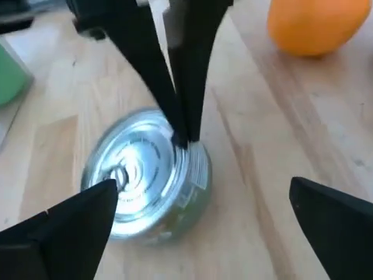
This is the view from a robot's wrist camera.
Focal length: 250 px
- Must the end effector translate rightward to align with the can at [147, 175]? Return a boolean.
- false
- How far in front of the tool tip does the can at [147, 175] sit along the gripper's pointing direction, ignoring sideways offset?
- 34 mm
